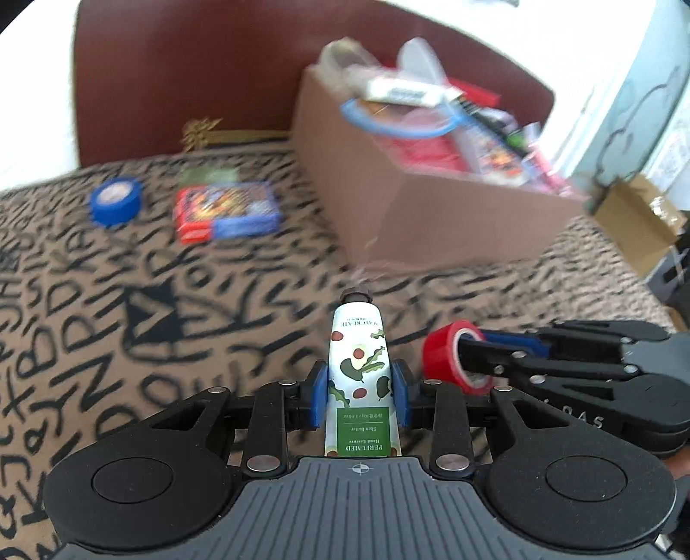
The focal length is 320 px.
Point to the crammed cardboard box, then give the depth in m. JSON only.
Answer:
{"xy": [436, 215], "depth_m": 0.245}

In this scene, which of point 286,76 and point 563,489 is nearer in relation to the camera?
point 563,489

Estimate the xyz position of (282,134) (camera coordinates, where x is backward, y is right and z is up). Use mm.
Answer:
(-404, -105, 223)

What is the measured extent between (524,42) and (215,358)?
72.1cm

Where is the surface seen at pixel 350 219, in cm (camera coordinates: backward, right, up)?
(-27.9, -0.6, 6.4)

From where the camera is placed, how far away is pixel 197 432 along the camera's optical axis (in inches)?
2.66

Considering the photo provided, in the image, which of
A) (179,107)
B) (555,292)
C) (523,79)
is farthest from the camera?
(523,79)

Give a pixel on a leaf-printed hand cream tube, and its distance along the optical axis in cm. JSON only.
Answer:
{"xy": [358, 378], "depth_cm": 14.0}

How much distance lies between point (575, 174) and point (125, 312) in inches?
46.42

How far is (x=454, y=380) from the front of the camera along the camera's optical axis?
6.19 inches

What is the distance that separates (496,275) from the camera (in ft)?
1.146

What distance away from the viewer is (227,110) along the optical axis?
1.125ft

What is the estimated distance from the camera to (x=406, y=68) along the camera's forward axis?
0.303 m

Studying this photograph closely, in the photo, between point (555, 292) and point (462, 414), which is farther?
point (555, 292)

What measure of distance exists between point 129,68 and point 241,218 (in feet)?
0.858

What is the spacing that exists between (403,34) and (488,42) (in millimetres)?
202

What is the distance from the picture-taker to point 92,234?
0.219 meters

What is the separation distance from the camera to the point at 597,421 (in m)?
0.093

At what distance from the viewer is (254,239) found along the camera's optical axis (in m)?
0.274
